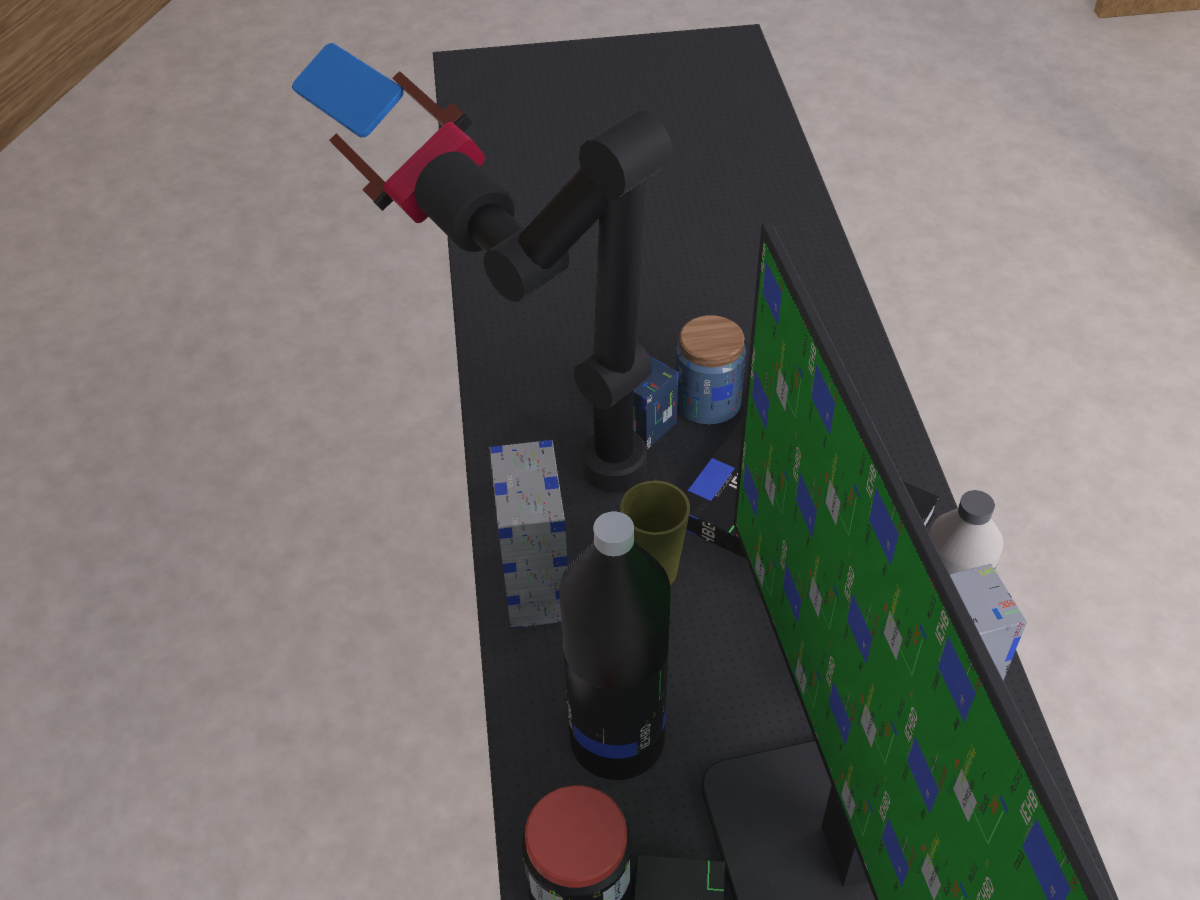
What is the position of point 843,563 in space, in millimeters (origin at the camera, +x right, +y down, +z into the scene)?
(168, 78, 880)

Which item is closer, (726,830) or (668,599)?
(668,599)

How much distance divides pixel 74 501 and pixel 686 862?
74.48 inches

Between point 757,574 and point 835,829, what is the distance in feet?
0.733

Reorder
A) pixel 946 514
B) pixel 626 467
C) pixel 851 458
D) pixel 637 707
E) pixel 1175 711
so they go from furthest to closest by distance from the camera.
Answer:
1. pixel 1175 711
2. pixel 626 467
3. pixel 946 514
4. pixel 637 707
5. pixel 851 458

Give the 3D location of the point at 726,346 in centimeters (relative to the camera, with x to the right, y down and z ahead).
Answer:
(13.6, -11.1, 137.4)

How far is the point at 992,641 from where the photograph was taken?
3.534ft

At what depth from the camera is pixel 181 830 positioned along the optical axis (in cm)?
209.5

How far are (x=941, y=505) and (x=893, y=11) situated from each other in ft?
9.225

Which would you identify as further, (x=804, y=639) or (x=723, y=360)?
(x=723, y=360)

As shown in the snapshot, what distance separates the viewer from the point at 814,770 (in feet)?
3.754

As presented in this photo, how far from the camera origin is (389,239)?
3106 mm

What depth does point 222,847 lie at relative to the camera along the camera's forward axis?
2.074m

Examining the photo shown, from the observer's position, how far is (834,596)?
36.01 inches

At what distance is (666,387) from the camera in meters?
1.379

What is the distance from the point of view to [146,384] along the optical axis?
9.149 feet

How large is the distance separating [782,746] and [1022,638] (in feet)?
4.227
